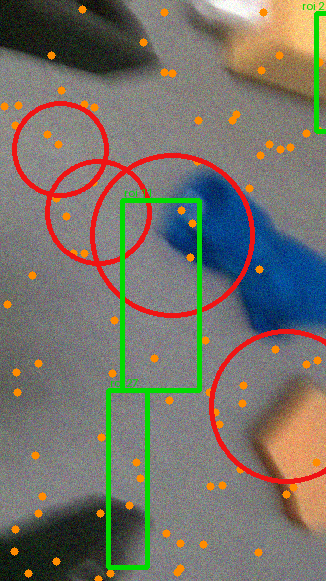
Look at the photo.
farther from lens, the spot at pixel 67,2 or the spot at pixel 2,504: the spot at pixel 2,504
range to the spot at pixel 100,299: 44.7 cm
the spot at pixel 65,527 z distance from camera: 11.3 cm
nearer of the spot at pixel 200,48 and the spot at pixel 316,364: the spot at pixel 200,48
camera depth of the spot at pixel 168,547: 48.4 cm
